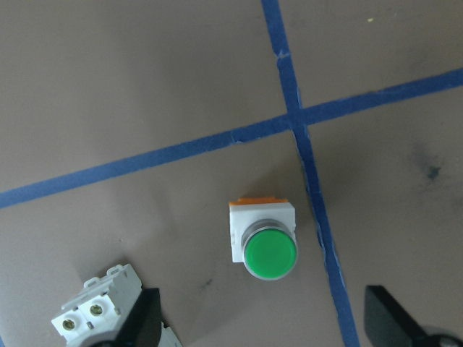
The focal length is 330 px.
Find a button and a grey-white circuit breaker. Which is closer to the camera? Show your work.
Button: at (264, 242), depth ≈ 15.9 cm
Grey-white circuit breaker: at (95, 311), depth ≈ 18.5 cm
Compare the depths: 15.9 < 18.5
Closer: button
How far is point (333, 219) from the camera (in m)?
0.221
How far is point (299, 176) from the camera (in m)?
0.216
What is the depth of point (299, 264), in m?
0.225
